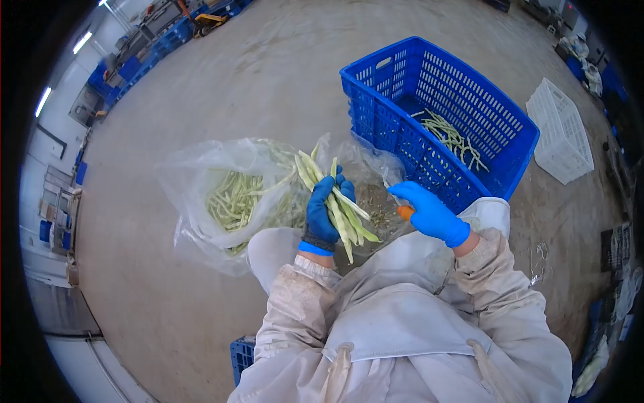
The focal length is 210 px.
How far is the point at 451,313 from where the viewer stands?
0.258m

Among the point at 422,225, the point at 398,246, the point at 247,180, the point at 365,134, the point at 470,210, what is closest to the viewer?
the point at 422,225

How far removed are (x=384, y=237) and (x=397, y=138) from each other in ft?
1.253

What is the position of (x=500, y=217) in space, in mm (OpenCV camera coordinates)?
(380, 12, 363)

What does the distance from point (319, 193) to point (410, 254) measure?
35.3 centimetres

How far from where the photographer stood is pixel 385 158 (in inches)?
31.62

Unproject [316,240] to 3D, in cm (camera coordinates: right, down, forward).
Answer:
(-3.5, 5.1, 37.2)

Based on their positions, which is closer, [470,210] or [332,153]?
[470,210]

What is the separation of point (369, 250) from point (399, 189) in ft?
1.521

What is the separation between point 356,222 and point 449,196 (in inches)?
18.68

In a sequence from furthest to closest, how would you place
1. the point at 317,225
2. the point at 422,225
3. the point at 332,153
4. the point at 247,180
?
the point at 332,153 > the point at 247,180 > the point at 317,225 > the point at 422,225

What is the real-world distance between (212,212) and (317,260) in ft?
1.987

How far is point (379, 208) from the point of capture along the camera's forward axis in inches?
35.09

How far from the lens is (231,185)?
76.9 cm

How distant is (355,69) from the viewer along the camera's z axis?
628mm

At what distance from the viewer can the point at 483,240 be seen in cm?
28.4

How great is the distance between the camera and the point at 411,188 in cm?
36.3

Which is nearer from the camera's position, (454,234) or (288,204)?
(454,234)

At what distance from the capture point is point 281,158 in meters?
0.734

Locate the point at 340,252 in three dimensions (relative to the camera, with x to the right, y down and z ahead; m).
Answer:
(0.020, 0.168, 0.861)

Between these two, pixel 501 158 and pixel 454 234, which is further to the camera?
pixel 501 158

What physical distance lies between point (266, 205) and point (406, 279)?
43.4 centimetres

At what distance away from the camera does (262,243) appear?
16.94 inches
